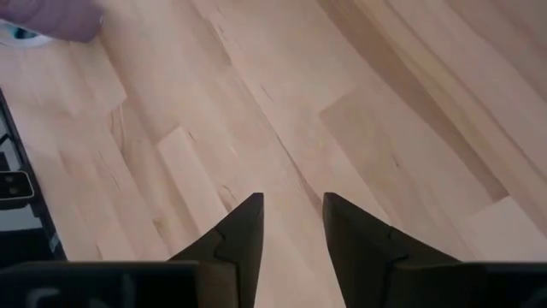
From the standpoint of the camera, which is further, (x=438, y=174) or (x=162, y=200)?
(x=162, y=200)

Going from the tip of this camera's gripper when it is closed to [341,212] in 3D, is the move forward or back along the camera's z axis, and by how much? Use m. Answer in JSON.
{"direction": "back", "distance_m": 0.022}

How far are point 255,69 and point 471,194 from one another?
0.787ft

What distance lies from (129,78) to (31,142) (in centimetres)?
19.3

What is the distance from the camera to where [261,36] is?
30.9cm

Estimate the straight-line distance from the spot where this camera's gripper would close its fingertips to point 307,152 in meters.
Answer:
0.179

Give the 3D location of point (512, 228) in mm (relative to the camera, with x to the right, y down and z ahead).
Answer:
(201, 60, 229)

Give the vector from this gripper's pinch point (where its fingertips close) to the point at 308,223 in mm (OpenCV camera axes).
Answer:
(27, 49, 170)

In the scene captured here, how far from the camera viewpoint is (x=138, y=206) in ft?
1.119

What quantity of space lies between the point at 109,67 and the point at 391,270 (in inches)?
16.53

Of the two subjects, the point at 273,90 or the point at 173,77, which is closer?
the point at 273,90

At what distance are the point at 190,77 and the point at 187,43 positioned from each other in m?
0.043

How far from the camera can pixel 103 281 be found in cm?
3.6

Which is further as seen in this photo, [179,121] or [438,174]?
[179,121]

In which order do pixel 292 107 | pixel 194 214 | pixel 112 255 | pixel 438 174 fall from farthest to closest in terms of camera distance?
pixel 112 255 → pixel 194 214 → pixel 292 107 → pixel 438 174

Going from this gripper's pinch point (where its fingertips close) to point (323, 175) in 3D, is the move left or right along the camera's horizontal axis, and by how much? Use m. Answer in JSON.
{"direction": "right", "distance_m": 0.041}

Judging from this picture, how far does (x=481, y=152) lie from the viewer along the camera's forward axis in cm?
23.9

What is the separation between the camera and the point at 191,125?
32.7 cm

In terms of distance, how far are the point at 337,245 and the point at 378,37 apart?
0.809 feet

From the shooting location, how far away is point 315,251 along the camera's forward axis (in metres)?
0.275

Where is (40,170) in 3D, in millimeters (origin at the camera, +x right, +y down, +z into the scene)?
(-331, 21, 396)

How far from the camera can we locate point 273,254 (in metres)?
0.288

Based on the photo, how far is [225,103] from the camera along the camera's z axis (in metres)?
0.316

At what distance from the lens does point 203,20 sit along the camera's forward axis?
0.332 metres

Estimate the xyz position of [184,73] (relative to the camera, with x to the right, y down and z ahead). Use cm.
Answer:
(-10.5, -10.0, 33.5)

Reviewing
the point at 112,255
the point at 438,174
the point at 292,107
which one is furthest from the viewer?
the point at 112,255

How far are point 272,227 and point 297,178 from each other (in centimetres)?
5.7
